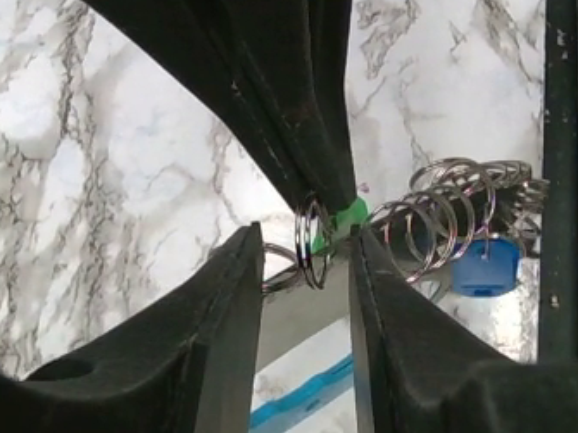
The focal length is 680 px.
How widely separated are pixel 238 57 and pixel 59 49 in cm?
38.1

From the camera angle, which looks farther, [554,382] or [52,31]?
[52,31]

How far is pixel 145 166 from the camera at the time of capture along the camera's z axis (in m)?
0.425

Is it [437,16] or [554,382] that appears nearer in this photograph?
[554,382]

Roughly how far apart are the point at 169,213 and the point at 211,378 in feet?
1.076

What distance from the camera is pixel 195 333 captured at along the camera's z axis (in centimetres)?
9.1

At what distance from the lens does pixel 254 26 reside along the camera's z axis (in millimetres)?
114

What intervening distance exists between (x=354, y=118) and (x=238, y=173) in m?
0.082

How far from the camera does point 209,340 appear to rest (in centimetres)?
8.9

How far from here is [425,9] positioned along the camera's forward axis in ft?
1.510

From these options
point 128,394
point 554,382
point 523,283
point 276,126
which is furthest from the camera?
point 523,283

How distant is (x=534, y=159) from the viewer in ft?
1.350

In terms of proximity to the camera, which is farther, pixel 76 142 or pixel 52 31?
pixel 52 31

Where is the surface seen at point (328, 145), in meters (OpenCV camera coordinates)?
(0.009, -0.015, 0.143)

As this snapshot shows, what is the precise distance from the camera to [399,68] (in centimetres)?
44.3

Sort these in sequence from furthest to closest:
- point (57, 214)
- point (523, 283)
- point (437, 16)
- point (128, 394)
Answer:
point (437, 16) > point (57, 214) > point (523, 283) > point (128, 394)

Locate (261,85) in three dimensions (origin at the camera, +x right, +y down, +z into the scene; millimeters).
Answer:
(-5, -25, 128)

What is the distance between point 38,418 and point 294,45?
8.7cm

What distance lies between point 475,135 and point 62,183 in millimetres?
259

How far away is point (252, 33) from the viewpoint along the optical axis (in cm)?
11.5

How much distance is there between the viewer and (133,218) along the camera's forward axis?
0.412 metres

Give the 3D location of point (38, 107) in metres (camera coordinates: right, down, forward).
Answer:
(-0.163, -0.071, 0.446)

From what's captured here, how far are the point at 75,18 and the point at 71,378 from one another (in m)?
0.448
